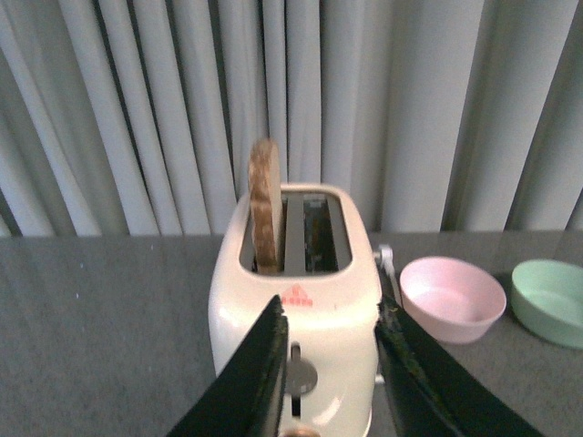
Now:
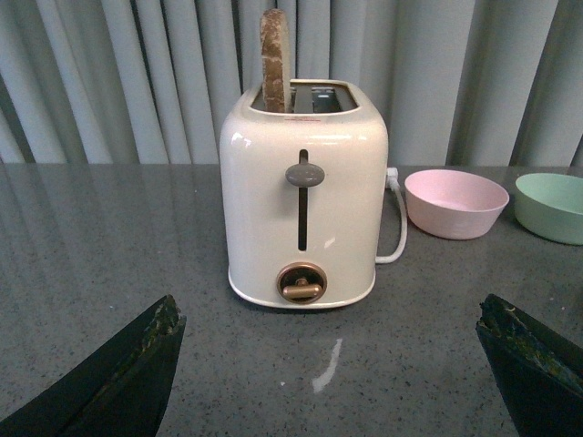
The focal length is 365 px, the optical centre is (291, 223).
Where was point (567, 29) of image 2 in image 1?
[560, 106]
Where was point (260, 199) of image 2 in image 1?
hidden
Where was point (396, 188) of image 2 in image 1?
[391, 272]
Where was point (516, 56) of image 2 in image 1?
[511, 132]
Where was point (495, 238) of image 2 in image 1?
[492, 339]
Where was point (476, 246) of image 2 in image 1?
[473, 351]
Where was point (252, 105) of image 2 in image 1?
[241, 253]
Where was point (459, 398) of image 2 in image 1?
out of view
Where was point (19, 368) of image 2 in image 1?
out of view
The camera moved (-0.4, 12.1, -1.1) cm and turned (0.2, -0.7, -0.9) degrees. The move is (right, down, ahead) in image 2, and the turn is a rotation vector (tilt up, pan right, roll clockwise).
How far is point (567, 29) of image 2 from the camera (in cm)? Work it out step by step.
Match in image 1: (560, 106)
Lens distortion: small
Corrected for the turn = (560, 106) rotated by (-0.2, 0.7, 0.9) degrees = (568, 111)
Shift in y = 111 - 29 = 82 px
Pixels from centre = 111 - 223 = -112 px
Depth = (focal length * move down - pixels from centre * move ahead) / shift = (365 * 12.1 - (-112) * (-1.1)) / 82 = (4416.5 - 123.2) / 82 = 4293.3 / 82 = 52.4 cm
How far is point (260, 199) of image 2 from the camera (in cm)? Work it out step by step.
Match in image 1: hidden, so can't triangulate
Estimated depth ~ 25.1 cm
